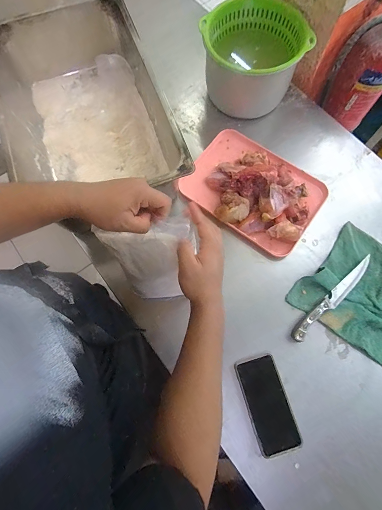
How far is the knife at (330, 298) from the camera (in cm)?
55.3
